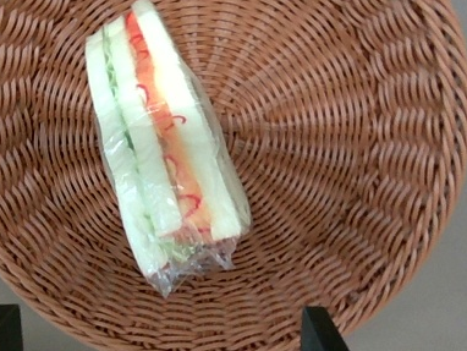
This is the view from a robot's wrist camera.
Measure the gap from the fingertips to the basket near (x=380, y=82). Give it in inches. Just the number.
8.0
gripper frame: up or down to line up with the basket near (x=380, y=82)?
up
